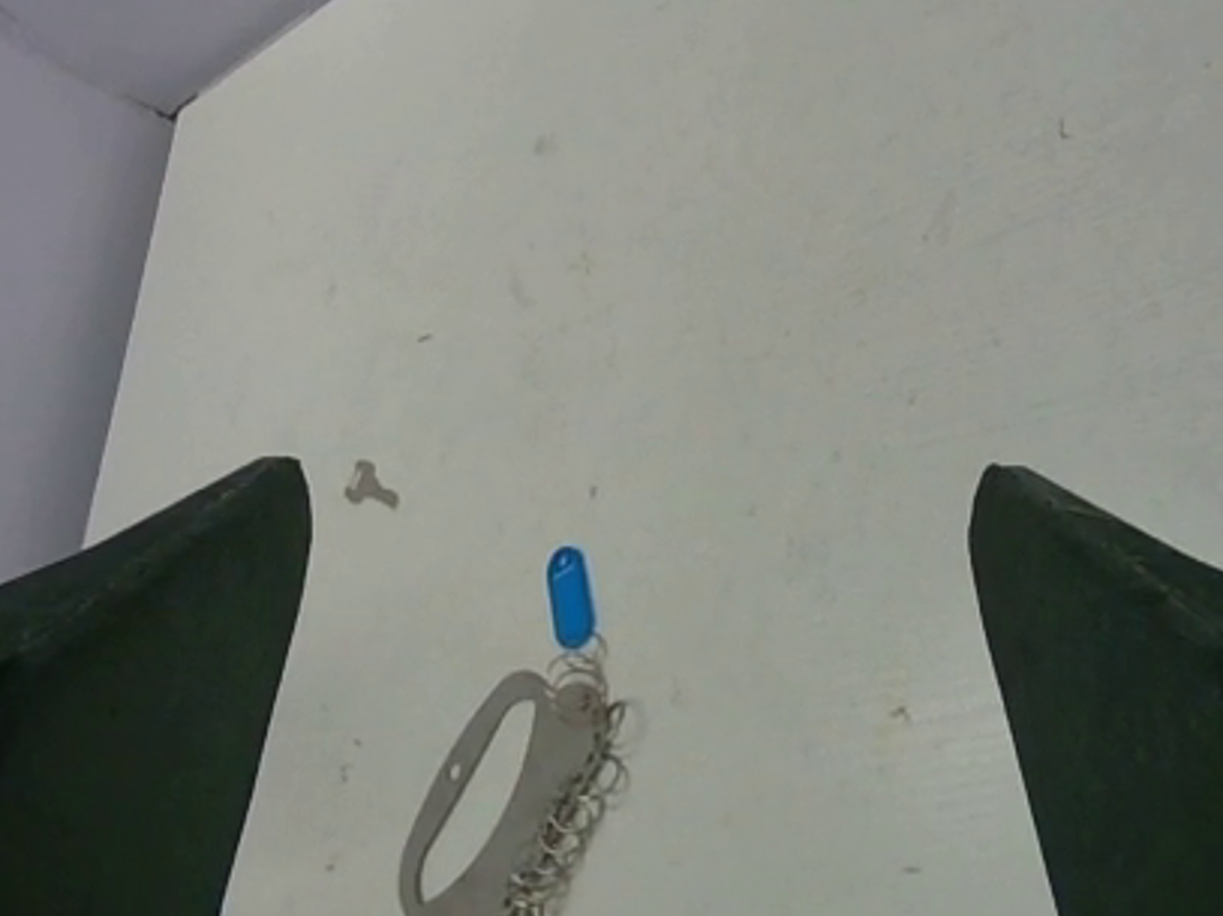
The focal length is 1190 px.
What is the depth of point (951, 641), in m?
0.407
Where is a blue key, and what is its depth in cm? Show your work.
Pixel: (569, 599)
Edge pixels: (563, 547), (577, 645)
Span in the image = sqrt((577 - 563)^2 + (645 - 547)^2) = 99 px
True span: about 4.5 cm
Depth = focal length * true span / span in the image = 1190 * 4.5 / 99 = 54.1 cm
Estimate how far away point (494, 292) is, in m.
0.654
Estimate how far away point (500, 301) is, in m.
0.647
